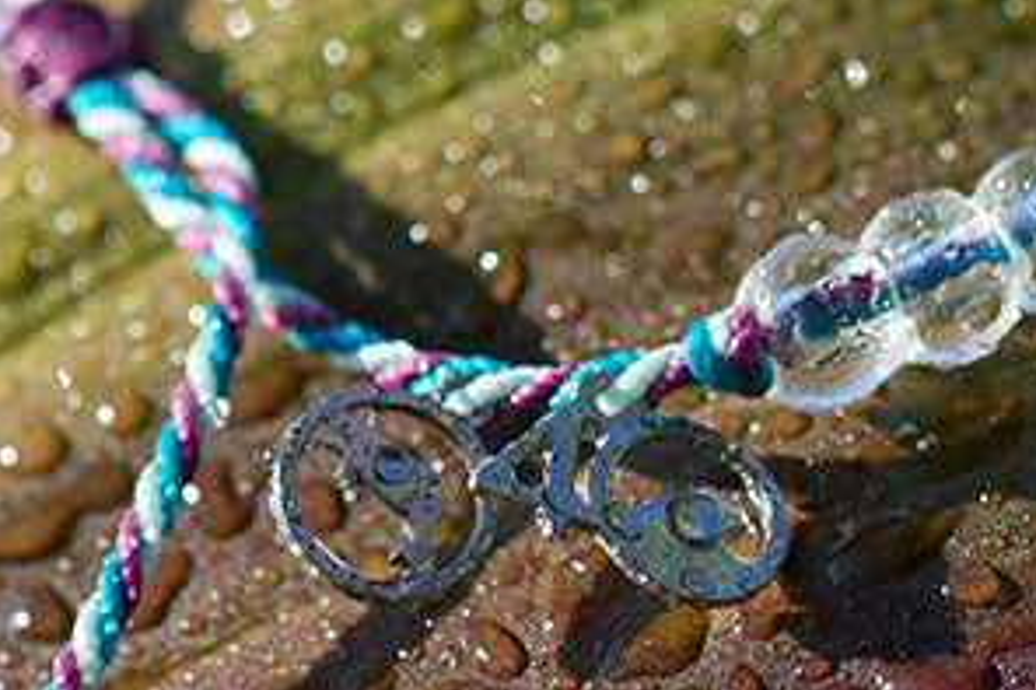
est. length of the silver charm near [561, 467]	18 millimetres
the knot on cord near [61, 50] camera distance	170 millimetres
